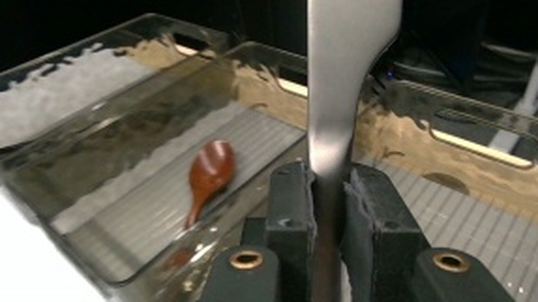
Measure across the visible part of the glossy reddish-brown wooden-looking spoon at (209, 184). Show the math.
Actual size ≈ 3.2 cm
Opposite edges: (191, 183), (226, 186)
Size in the image = √((226 − 191)² + (186 − 183)²) = 35 px
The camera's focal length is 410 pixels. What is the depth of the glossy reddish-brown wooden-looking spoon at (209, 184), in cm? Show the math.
Depth = focal length × actual size ÷ size in the image = 410 × 3.2 ÷ 35 = 37.5 cm
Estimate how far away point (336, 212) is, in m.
0.092
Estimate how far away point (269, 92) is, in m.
0.451
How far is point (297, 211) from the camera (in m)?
0.078
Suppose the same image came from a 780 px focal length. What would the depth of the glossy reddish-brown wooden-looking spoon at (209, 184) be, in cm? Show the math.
Depth = focal length × actual size ÷ size in the image = 780 × 3.2 ÷ 35 = 71.3 cm
